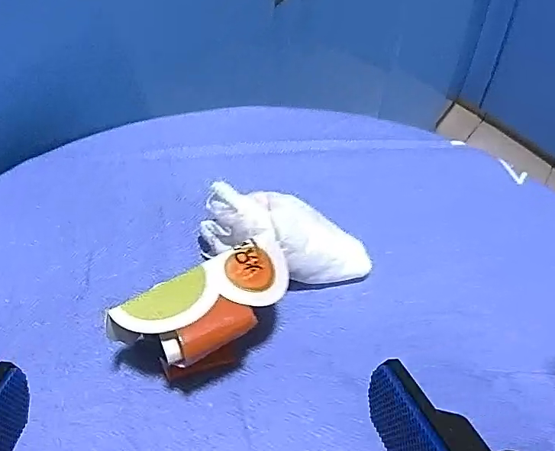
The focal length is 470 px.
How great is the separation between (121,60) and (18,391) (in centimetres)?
30.9

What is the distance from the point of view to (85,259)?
0.707 ft

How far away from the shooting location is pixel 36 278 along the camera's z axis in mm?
203

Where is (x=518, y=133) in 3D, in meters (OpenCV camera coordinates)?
(0.821, -0.310, 1.418)

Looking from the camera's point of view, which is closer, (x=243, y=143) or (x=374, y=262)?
(x=374, y=262)

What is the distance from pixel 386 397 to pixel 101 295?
147 millimetres

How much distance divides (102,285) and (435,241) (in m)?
0.177

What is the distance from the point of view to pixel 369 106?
816 mm

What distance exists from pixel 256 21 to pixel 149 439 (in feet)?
1.340

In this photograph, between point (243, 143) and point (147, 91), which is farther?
point (147, 91)

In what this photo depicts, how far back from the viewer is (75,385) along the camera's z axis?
0.172 meters

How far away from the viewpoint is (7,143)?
0.295 meters

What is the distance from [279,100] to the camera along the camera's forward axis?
569mm

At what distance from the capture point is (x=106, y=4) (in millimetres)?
299

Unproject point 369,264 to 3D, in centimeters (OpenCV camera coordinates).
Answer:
(4.6, 1.9, 23.1)

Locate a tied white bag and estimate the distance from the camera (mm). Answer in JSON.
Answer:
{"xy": [299, 239], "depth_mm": 210}

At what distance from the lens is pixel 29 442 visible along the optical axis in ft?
0.497

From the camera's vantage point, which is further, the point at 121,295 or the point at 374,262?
the point at 374,262
